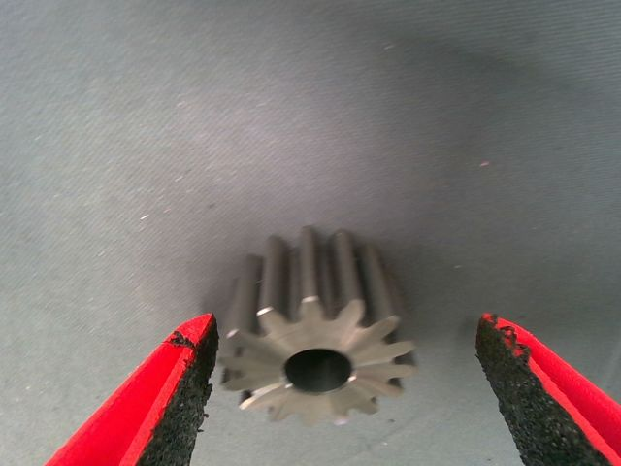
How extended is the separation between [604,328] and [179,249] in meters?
0.128

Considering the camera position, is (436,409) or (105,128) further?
(436,409)

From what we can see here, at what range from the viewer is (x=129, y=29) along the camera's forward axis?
0.069 m

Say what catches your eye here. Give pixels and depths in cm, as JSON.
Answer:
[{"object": "smaller gear", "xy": [312, 341], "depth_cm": 7.6}]

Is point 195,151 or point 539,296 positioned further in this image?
point 539,296

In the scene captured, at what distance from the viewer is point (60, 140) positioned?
3.08 inches

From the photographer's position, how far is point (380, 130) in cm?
8.0

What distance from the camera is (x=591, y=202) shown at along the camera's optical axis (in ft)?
0.300

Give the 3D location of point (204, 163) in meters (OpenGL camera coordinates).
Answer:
(-0.025, 0.014, -0.082)

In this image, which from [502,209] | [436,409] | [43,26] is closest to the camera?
[43,26]

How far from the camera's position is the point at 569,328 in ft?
0.372

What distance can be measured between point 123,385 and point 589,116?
11.0 centimetres

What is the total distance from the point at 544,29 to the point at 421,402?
0.116 m

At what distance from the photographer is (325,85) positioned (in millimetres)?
75

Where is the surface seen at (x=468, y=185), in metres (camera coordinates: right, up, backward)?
(0.036, 0.010, -0.088)

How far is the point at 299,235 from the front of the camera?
0.092 metres

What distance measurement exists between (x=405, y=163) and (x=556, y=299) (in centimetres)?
6.5

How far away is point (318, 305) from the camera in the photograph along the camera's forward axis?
0.239ft
